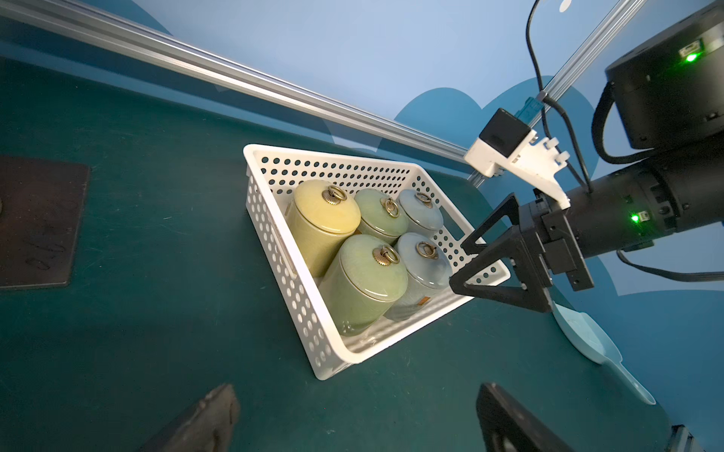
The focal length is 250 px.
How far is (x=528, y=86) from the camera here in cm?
64.8

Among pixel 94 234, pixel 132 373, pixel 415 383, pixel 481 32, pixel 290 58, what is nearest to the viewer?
pixel 132 373

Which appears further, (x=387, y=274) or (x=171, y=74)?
(x=171, y=74)

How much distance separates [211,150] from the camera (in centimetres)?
36.7

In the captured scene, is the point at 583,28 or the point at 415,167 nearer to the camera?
the point at 415,167

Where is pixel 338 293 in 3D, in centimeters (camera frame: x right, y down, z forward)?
(-1.9, 4.7, 25.0)

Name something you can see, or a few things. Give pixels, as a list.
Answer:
- basket [295,276]

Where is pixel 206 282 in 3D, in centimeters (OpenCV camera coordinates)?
(-15.0, 3.6, 25.3)

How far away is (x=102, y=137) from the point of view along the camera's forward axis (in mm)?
298

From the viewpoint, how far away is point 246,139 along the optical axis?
41.9 centimetres

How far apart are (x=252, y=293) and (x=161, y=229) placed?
11.3cm

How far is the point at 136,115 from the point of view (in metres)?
0.34

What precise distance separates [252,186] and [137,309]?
6.04 inches

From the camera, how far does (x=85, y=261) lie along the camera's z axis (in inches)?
8.54

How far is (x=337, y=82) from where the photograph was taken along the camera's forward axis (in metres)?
0.48

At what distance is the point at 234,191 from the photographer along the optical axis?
1.112ft

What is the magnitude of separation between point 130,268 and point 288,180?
0.19 m

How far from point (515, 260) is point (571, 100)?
2.344ft
